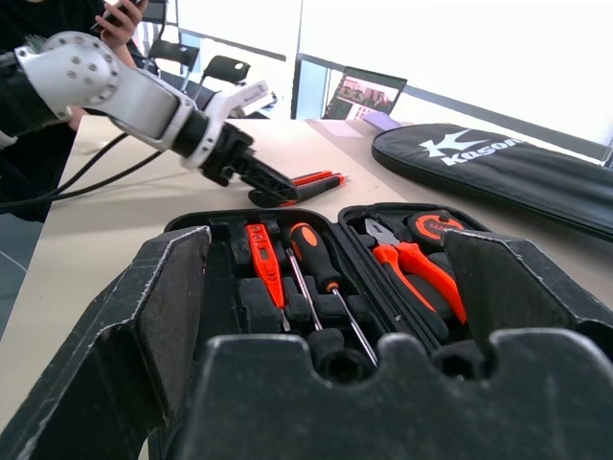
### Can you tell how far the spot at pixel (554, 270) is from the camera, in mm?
Roughly 68 mm.

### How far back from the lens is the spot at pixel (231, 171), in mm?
Estimated at 381 mm.

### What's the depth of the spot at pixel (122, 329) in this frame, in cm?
Close to 5.7 cm.

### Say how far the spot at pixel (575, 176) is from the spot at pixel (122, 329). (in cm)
Straight line: 52.8 cm.

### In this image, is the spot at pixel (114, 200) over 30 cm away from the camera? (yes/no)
Yes

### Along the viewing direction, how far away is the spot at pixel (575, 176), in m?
0.448 m, roughly.

